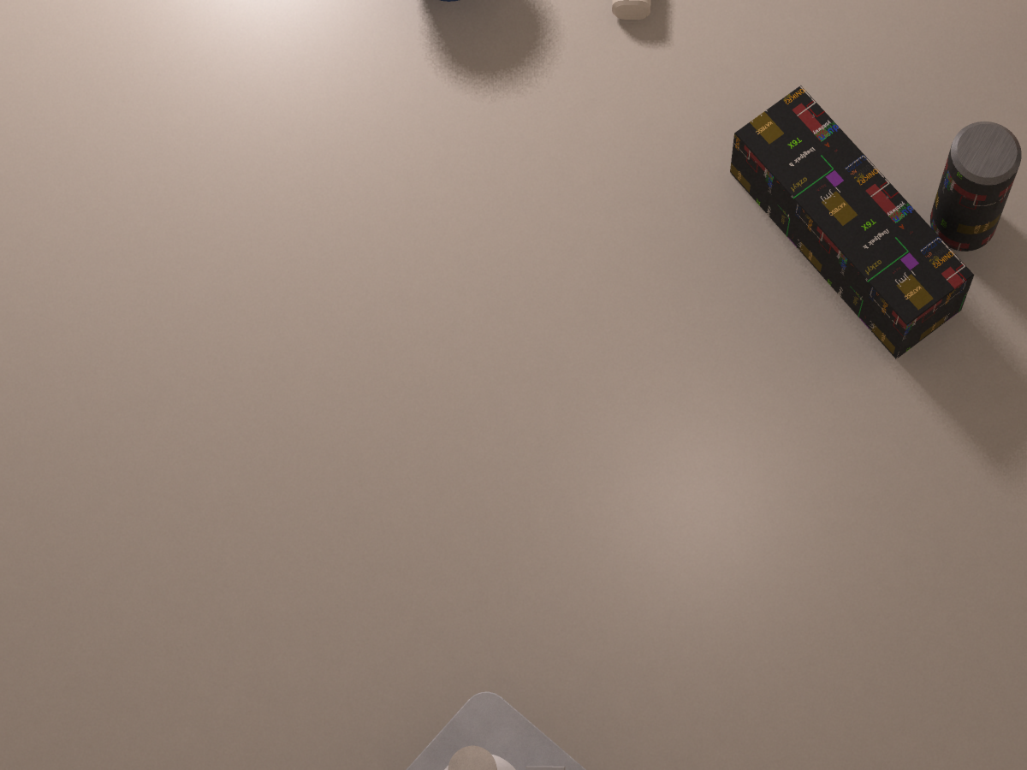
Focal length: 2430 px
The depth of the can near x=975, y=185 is 1.83m.
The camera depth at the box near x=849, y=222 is 1.88m.
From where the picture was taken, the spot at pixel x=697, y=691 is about 1.84m away.
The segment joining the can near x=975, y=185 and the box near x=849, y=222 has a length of 0.10m.
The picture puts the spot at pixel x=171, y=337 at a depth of 1.95m.
